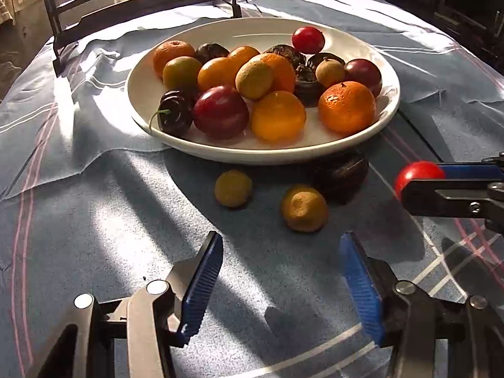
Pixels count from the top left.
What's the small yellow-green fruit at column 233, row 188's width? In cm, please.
2.3 cm.

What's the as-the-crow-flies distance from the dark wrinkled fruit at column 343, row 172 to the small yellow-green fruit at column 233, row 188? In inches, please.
2.6 in.

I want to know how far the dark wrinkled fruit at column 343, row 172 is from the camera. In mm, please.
148 mm.

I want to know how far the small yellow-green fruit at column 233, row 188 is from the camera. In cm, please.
15.4 cm.

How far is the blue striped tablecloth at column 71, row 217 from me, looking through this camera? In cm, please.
14.5 cm.

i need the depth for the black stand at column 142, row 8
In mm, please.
368 mm.

